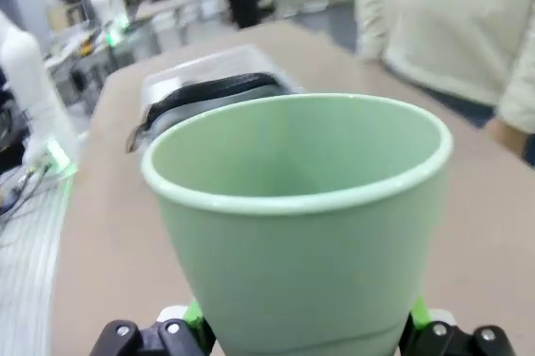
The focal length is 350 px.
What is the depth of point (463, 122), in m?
0.41
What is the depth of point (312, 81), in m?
0.64
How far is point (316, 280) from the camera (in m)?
0.07
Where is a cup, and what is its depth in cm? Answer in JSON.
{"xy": [274, 212], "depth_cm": 5.7}
